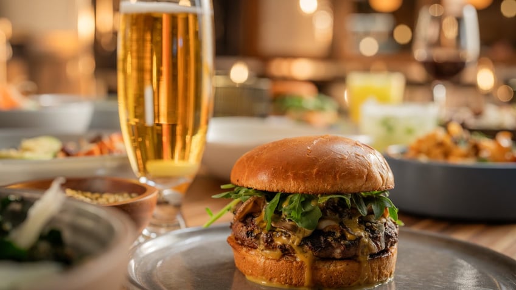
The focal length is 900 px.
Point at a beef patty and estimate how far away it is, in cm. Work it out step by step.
Position in the image: (321, 239)
Edge pixels: (231, 227), (397, 236)
Size in pixels = sqrt((397 - 231)**2 + (236 - 227)**2) = 166 px
Actual size ~ 11.1 cm
Depth = focal length * actual size / size in pixels = 900 * 11.1 / 166 = 60.2 cm
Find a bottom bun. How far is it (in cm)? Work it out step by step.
Position in the image: (317, 272)
Edge pixels: (235, 264), (393, 273)
Size in pixels = sqrt((393 - 235)**2 + (273 - 264)**2) = 158 px
Actual size ~ 10.3 cm
Depth = focal length * actual size / size in pixels = 900 * 10.3 / 158 = 58.7 cm
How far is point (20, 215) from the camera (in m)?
0.41
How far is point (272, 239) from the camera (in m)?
0.61
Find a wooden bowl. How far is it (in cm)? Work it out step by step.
Position in the image: (111, 186)
Edge pixels: (5, 186), (155, 203)
Size in pixels = sqrt((155 - 5)**2 + (203 - 186)**2) = 151 px
Actual size ~ 10.4 cm
Depth = focal length * actual size / size in pixels = 900 * 10.4 / 151 = 62.0 cm
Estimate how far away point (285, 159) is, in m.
0.60
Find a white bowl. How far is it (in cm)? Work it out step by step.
Position in the image: (250, 137)
Edge pixels: (206, 147), (367, 136)
Size in pixels = sqrt((367 - 206)**2 + (147 - 136)**2) = 161 px
Actual size ~ 17.1 cm
Depth = focal length * actual size / size in pixels = 900 * 17.1 / 161 = 95.6 cm
